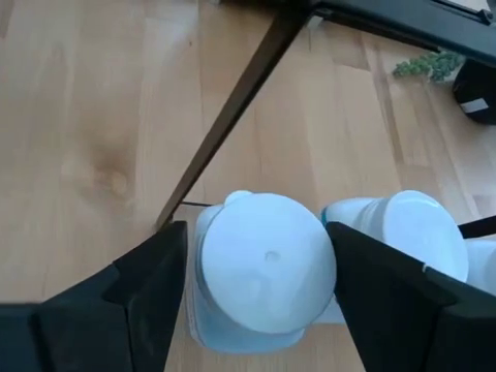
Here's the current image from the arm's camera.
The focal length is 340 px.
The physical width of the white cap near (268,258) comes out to 39 mm.
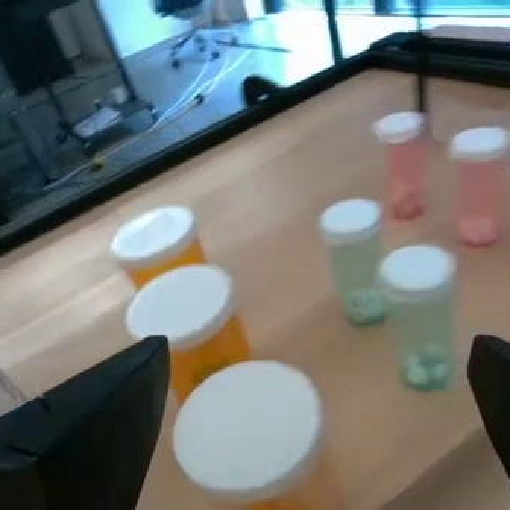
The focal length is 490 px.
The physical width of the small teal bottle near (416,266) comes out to 23 mm.
